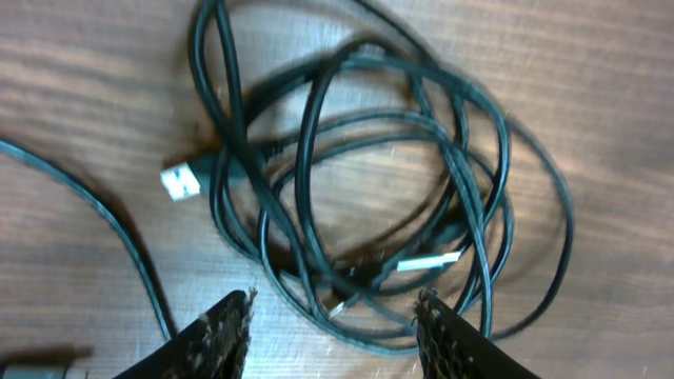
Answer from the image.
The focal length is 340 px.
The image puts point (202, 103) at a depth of 13 centimetres.
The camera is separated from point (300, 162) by 13 centimetres.
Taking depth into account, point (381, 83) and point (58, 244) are 15 centimetres apart.
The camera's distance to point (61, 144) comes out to 12 centimetres.
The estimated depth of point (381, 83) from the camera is 15 centimetres.
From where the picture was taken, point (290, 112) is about 14 centimetres away.
